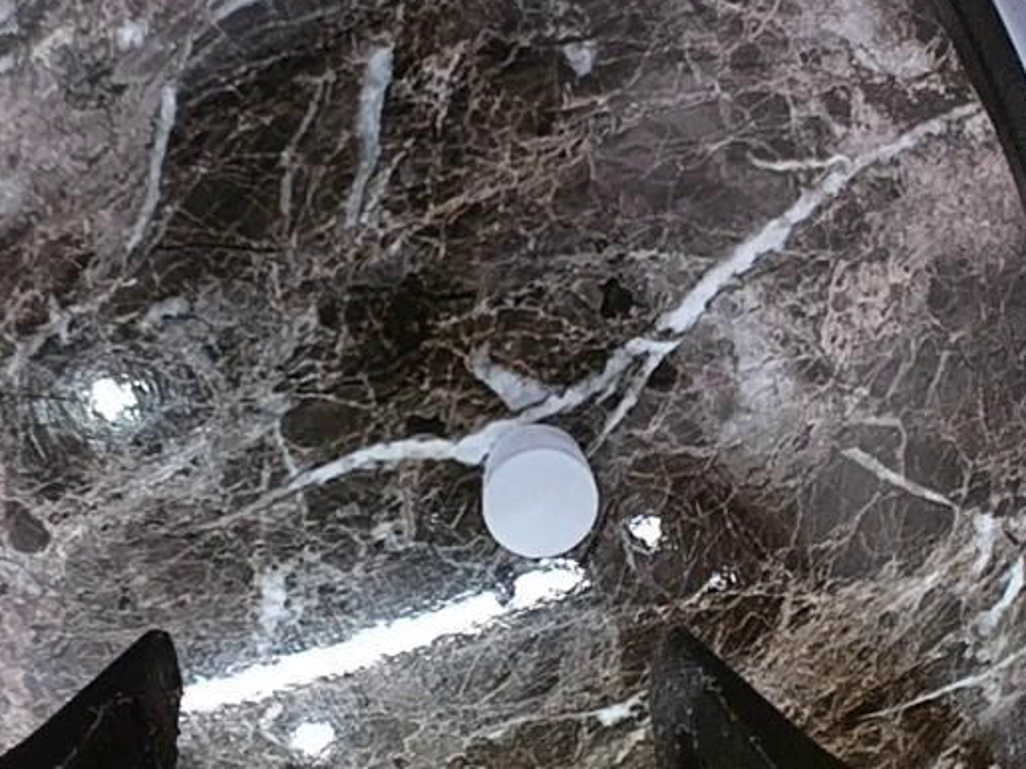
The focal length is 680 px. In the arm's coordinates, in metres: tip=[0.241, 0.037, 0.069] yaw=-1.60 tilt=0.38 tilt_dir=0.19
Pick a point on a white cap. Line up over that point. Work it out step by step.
White cap: at (539, 481)
Going straight down, the gripper lands at: (439, 527)
Gap right in the picture ≈ 0.021 m
Gap up in the picture ≈ 0.018 m
Picture right, in the arm's axes = (cos(yaw), sin(yaw)) = (cos(-1.60), sin(-1.60)) = (-0.029, -1.000)
Picture up, in the arm's axes = (-sin(yaw), cos(yaw)) = (1.000, -0.029)
Move = gap right × picture right + gap up × picture up = 0.021 × (-0.029, -1.000) + 0.018 × (1.000, -0.029) = (0.017, -0.022) m
Goal = tip + move = (0.241, 0.037) + (0.017, -0.022) = (0.258, 0.015) m
Length of the move = √(0.017² + (-0.022)²) = 0.028 m
Lined up before moving (within 0.02 m)? 0.028 ≥ 0.02, so no
